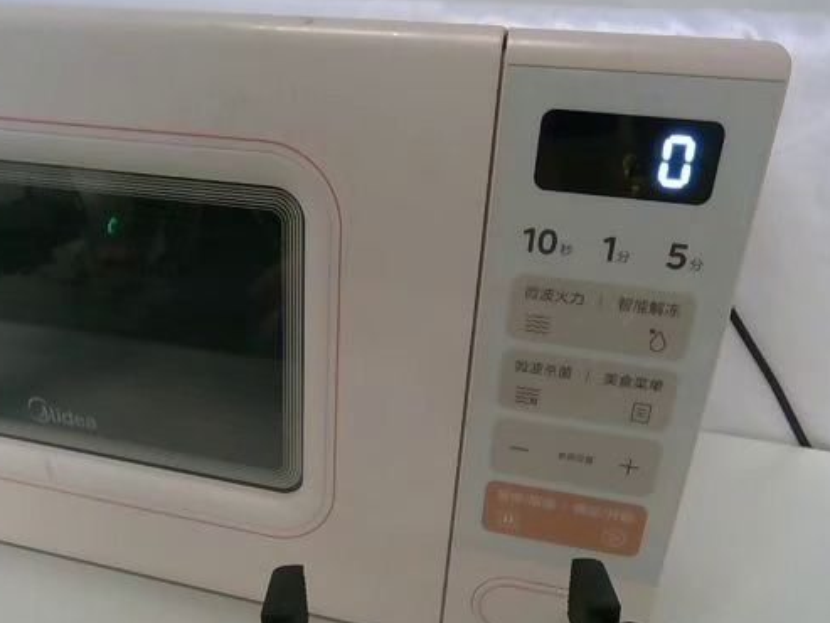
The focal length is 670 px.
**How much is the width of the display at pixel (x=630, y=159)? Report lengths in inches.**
0.9 inches

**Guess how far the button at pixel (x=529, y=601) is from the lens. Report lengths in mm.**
265 millimetres

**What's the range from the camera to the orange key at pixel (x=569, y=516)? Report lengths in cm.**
24.7 centimetres

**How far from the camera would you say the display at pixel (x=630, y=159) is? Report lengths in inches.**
7.8 inches

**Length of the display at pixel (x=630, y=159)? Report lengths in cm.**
5.3 centimetres

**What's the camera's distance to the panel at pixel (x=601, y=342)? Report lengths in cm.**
22.1 centimetres

